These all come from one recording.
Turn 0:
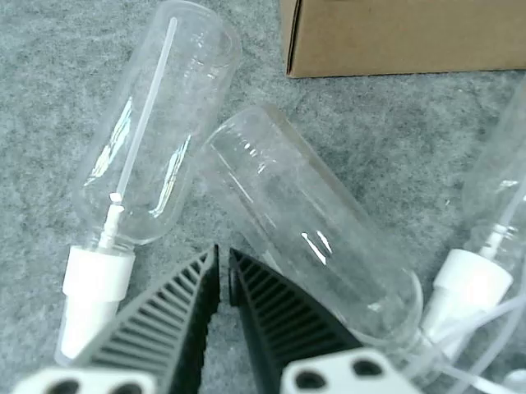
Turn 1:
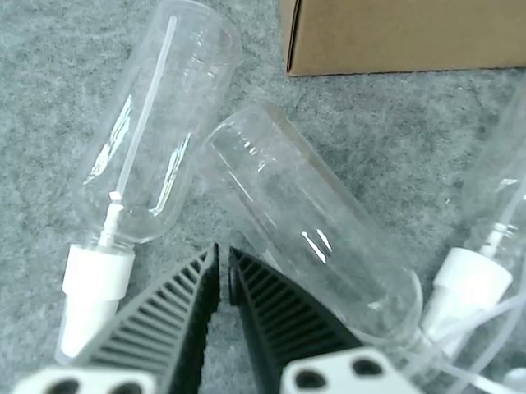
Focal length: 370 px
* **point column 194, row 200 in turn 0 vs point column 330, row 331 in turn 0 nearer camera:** point column 330, row 331 in turn 0
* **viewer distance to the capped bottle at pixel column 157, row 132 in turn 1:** 0.186 metres
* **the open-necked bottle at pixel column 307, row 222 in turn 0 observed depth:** 0.169 metres
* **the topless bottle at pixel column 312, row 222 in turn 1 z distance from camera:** 0.168 metres
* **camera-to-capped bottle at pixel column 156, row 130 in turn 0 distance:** 0.187 metres
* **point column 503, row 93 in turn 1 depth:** 0.188 metres
